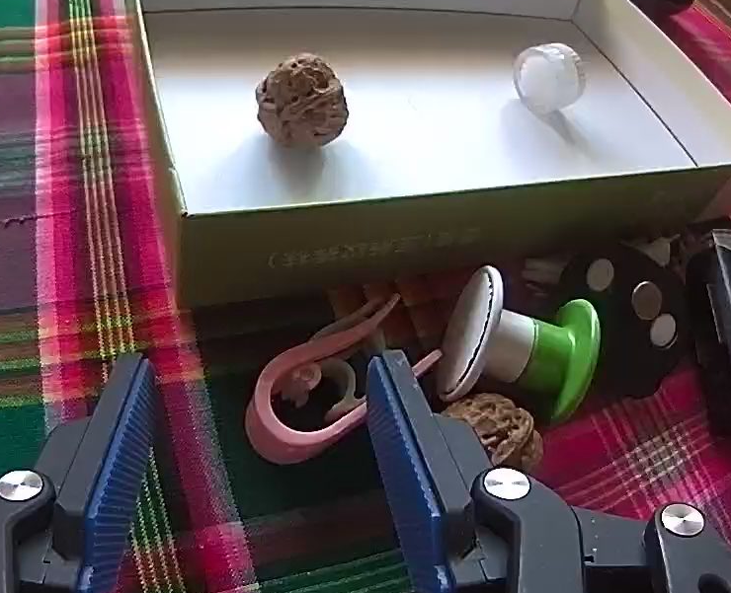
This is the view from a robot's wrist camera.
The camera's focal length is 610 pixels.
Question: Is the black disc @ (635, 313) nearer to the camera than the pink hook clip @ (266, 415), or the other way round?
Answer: The pink hook clip.

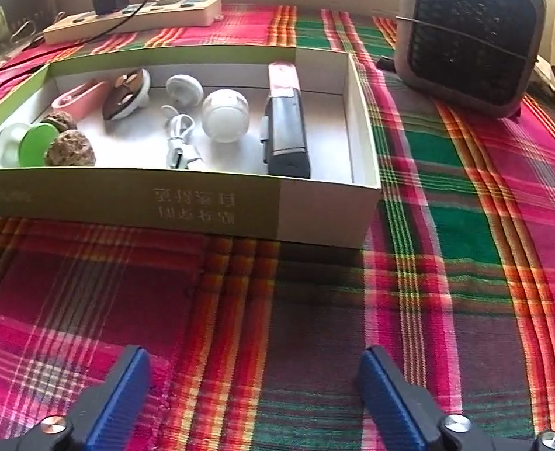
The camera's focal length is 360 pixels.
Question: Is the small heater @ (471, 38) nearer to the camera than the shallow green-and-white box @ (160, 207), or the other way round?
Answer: The shallow green-and-white box.

